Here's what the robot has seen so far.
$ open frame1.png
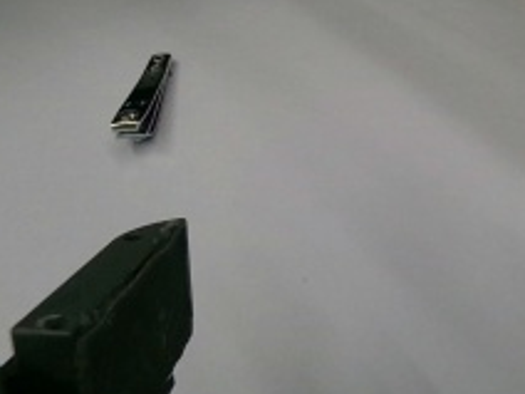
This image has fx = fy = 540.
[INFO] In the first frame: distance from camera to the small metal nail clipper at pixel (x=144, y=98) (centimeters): 22.5
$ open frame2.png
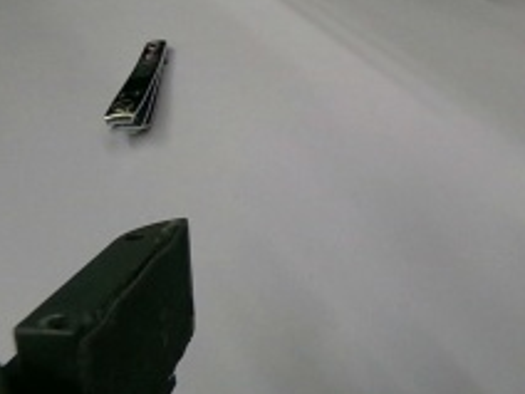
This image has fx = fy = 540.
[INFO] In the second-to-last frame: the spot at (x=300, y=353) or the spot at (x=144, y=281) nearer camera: spot at (x=144, y=281)
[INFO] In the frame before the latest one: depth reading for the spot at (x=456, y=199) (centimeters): 17.4
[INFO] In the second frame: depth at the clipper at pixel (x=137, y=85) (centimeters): 21.7
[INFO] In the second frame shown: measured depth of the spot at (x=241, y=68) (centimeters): 22.5
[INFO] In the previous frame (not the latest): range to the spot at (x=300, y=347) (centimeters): 15.2
